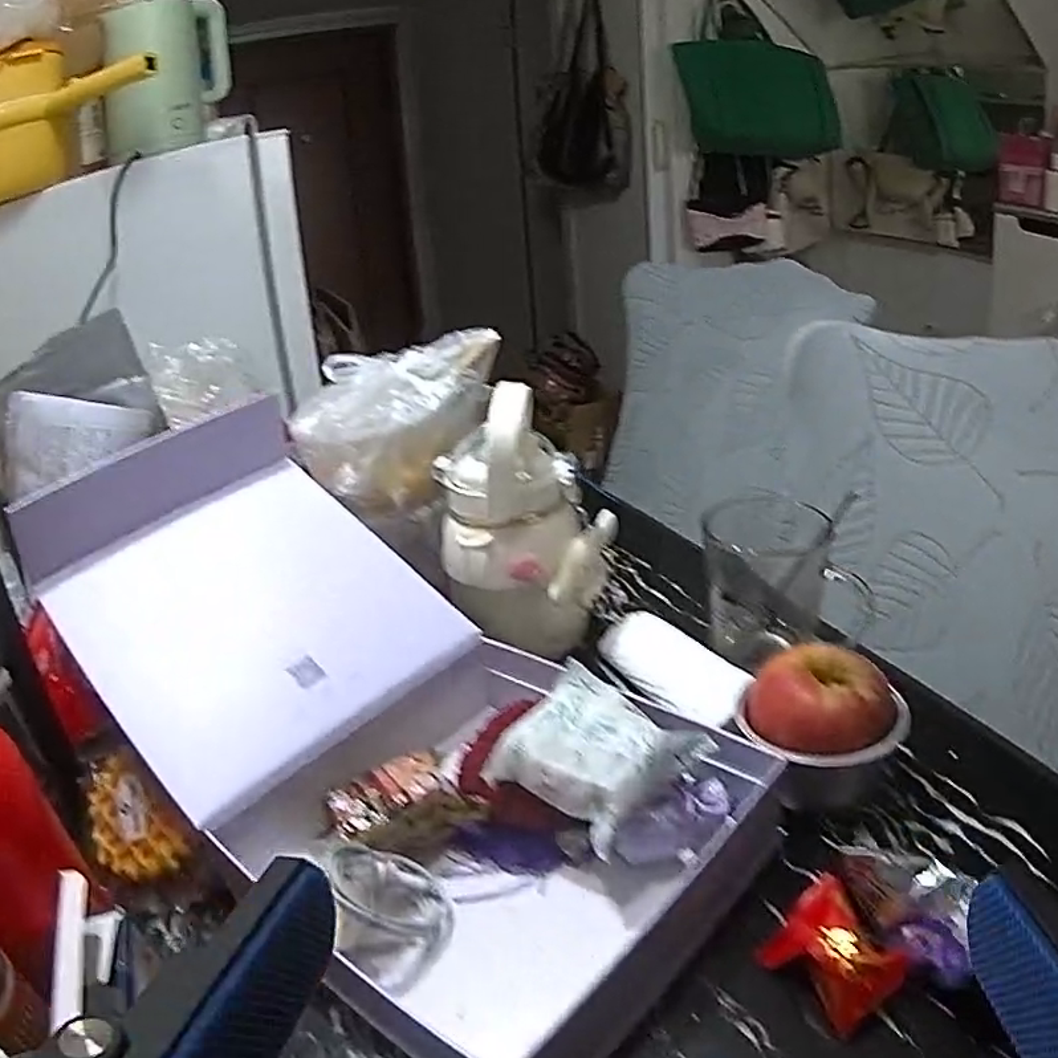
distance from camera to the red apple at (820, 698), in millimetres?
416 mm.
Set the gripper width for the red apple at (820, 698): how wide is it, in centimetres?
8.1 cm.
